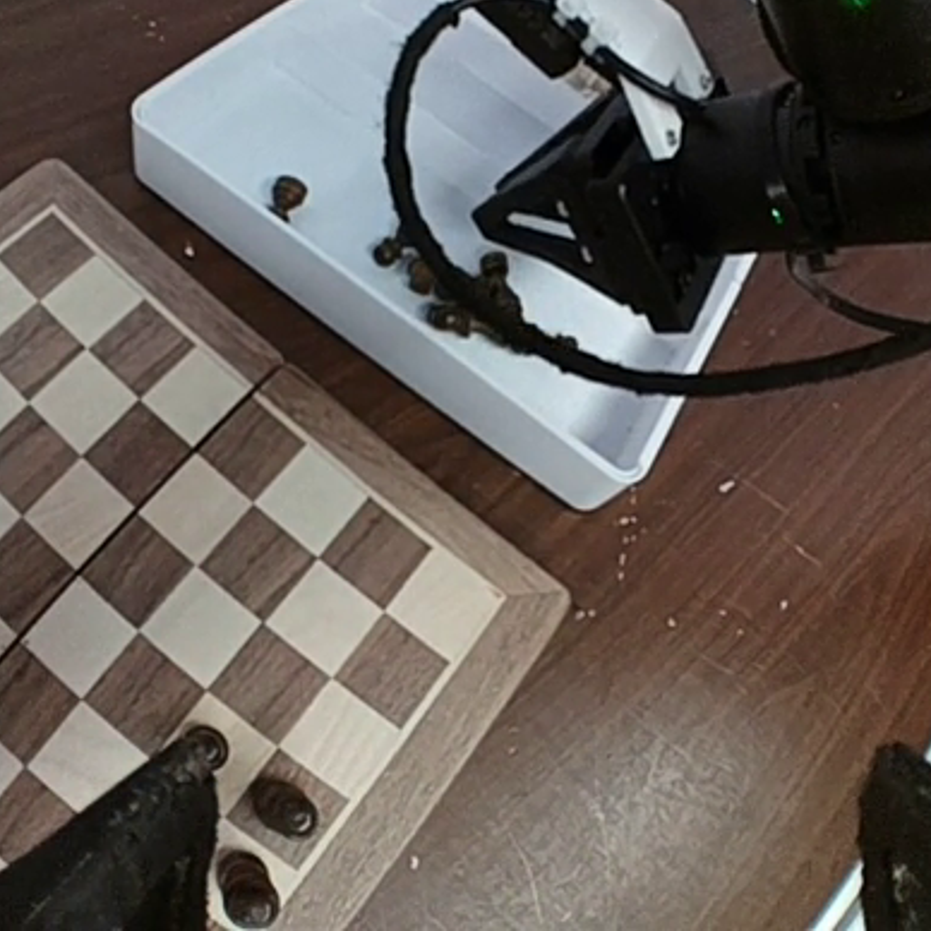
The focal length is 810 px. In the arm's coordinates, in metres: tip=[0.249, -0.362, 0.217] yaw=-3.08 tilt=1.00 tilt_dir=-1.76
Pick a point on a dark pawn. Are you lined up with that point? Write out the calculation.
Dark pawn: at (279, 800)
Going straight down, the gripper lands at: (344, 796)
Offset right in the image ≈ -0.022 m
Offset up in the image ≈ -0.004 m
Image right, in the arm's axes = (cos(yaw), sin(yaw)) = (cos(-3.08), sin(-3.08)) = (-0.998, -0.062)
Image up, in the arm's axes = (-sin(yaw), cos(yaw)) = (0.062, -0.998)
Move = offset right × image right + offset up × image up = -0.022 × (-0.998, -0.062) + (-0.004) × (0.062, -0.998) = (0.022, 0.005) m
Target = tip + move = (0.249, -0.362) + (0.022, 0.005) = (0.271, -0.357) m
Length of the move = √(0.022² + 0.005²) = 0.023 m
Lined up (within 0.02 m)? 0.023 ≥ 0.02, so no
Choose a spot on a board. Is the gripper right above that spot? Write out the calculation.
Board: at (61, 529)
Going straight down, the gripper lands at: (344, 796)
Offset right in the image ≈ -0.108 m
Offset up in the image ≈ 0.076 m
Image right, in the arm's axes = (cos(yaw), sin(yaw)) = (cos(-3.08), sin(-3.08)) = (-0.998, -0.062)
Image up, in the arm's axes = (-sin(yaw), cos(yaw)) = (0.062, -0.998)
Move = offset right × image right + offset up × image up = -0.108 × (-0.998, -0.062) + 0.076 × (0.062, -0.998) = (0.112, -0.069) m
Target = tip + move = (0.249, -0.362) + (0.112, -0.069) = (0.361, -0.431) m
Length of the move = √(0.112² + (-0.069)²) = 0.132 m
Lined up (within 0.02 m)? 0.132 ≥ 0.02, so no
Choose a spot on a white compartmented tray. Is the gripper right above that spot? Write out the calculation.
White compartmented tray: at (284, 101)
Going straight down, the gripper lands at: (344, 796)
Offset right in the image ≈ -0.068 m
Offset up in the image ≈ 0.313 m
Image right, in the arm's axes = (cos(yaw), sin(yaw)) = (cos(-3.08), sin(-3.08)) = (-0.998, -0.062)
Image up, in the arm's axes = (-sin(yaw), cos(yaw)) = (0.062, -0.998)
Move = offset right × image right + offset up × image up = -0.068 × (-0.998, -0.062) + 0.313 × (0.062, -0.998) = (0.087, -0.308) m
Target = tip + move = (0.249, -0.362) + (0.087, -0.308) = (0.336, -0.670) m
Length of the move = √(0.087² + (-0.308)²) = 0.320 m
Lined up (within 0.02 m)? 0.320 ≥ 0.02, so no
